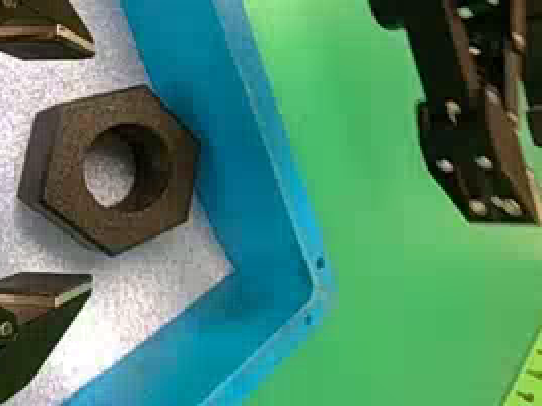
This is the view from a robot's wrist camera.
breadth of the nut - 9.6 cm
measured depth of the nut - 25.4 cm
